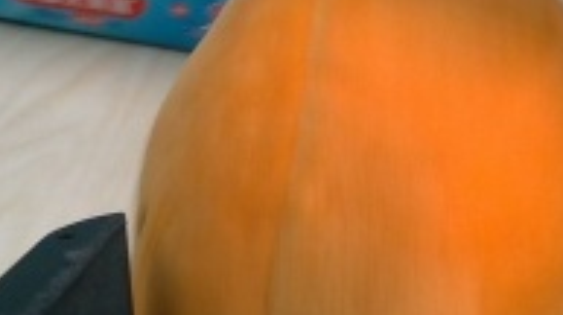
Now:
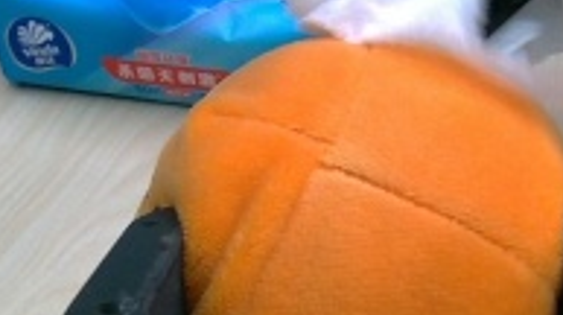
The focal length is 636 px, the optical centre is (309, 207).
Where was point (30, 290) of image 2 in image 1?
out of view
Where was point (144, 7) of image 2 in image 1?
out of view
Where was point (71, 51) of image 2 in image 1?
out of view
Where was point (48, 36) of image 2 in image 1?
out of view
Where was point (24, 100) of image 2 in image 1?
out of view
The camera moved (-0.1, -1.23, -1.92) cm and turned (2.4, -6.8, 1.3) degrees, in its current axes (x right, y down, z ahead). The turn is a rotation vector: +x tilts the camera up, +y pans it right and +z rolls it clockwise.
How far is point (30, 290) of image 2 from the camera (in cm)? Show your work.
Same point in image 1: out of view, so can't triangulate
Estimated depth ≈ 24.0 cm
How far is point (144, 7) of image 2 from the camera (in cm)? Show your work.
Same point in image 1: out of view, so can't triangulate
Estimated depth ≈ 27.5 cm
